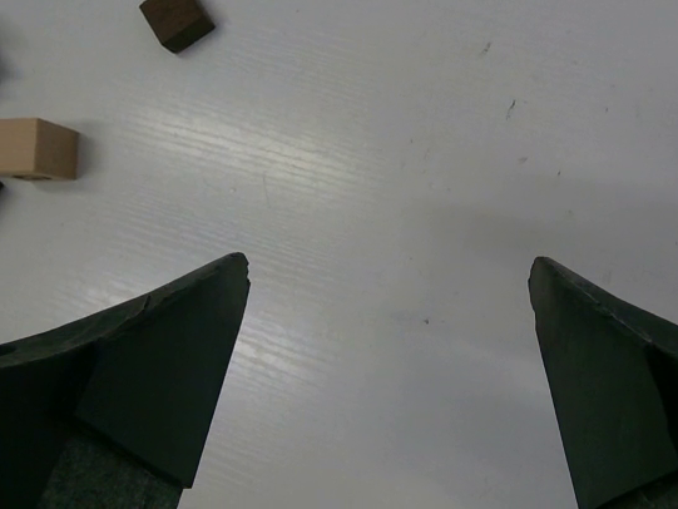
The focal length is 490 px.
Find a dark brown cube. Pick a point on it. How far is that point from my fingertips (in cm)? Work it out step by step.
Where the fingertips would meet: pixel (387, 267), depth ≈ 14.9 cm
Dark brown cube: pixel (178, 20), depth ≈ 27.1 cm
Ahead = object depth − fingertip depth = 27.1 − 14.9 = 12.2 cm
Right of the fingertips ≈ -12.0 cm
Down from the fingertips ≈ -12.1 cm
Total distance = √(ahead² + right² + down²) = √(12.2² + (-12.0)² + (-12.1)²) = 21.0 cm
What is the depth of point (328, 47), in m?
0.277
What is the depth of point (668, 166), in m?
0.253
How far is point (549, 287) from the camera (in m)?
0.129
